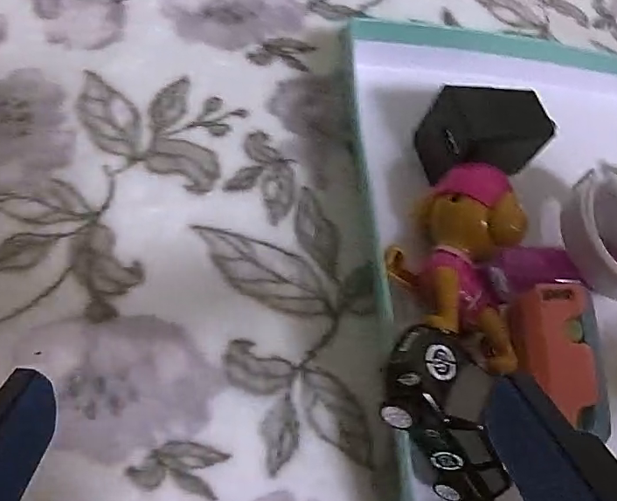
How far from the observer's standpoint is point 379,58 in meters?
0.257

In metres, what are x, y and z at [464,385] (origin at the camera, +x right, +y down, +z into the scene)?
(0.050, 0.043, 0.164)

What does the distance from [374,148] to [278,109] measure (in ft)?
0.159

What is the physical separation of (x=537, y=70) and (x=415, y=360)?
0.201 metres

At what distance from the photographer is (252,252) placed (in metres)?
0.216

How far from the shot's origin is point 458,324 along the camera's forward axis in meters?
0.194

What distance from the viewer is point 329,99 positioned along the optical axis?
25.2 cm

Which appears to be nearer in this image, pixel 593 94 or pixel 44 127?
pixel 44 127

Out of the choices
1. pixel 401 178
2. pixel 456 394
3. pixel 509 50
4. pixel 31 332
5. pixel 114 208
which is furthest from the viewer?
pixel 509 50

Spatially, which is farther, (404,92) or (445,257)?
(404,92)

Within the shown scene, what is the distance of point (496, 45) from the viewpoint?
25.7 centimetres

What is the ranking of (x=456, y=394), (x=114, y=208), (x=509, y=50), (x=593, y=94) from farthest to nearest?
(x=593, y=94) > (x=509, y=50) > (x=114, y=208) > (x=456, y=394)

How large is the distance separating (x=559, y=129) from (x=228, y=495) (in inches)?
9.67

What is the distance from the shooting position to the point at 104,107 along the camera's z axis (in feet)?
0.752

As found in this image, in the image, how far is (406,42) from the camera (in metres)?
0.249

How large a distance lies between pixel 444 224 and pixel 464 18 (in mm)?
163

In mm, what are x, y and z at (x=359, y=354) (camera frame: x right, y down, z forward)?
(20, 41, 207)

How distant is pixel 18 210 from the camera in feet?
0.667

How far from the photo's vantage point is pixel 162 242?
210mm

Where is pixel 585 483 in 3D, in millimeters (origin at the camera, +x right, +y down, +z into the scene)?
(45, 38, 72)

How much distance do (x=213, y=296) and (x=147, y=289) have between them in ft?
0.086

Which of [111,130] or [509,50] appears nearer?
[111,130]

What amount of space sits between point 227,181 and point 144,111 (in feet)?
0.174
